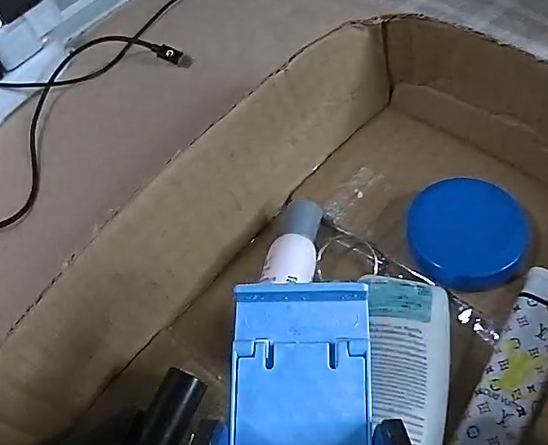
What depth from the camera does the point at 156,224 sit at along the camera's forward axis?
0.611 ft

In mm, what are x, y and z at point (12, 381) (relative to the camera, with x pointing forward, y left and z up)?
(161, 97, -55)

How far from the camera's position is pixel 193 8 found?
1.259ft

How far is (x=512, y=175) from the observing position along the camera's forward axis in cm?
21.5

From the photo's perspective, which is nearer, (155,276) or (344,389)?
(344,389)

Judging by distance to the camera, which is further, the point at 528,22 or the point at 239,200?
the point at 528,22

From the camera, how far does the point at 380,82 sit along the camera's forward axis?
9.67 inches

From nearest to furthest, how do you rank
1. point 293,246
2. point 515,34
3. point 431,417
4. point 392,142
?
point 431,417
point 293,246
point 392,142
point 515,34

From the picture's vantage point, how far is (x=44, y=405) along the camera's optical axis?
0.17 m

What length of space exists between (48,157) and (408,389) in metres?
0.27

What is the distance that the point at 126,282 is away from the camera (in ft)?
0.61

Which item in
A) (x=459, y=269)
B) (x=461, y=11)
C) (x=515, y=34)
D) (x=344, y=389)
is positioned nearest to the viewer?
(x=344, y=389)

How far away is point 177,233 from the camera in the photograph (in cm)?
19.6

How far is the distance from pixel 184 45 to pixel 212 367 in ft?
0.81

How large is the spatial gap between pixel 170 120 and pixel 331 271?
0.15m

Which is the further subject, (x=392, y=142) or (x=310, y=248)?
(x=392, y=142)

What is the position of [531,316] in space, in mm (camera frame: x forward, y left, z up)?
(162, -92, -31)

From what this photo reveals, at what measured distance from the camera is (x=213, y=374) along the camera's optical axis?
192mm

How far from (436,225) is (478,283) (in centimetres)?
2.8

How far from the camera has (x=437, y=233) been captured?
0.614 ft

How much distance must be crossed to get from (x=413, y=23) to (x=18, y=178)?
258 mm

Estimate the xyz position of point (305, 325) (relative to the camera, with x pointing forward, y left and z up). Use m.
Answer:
(0.128, -0.008, -0.027)
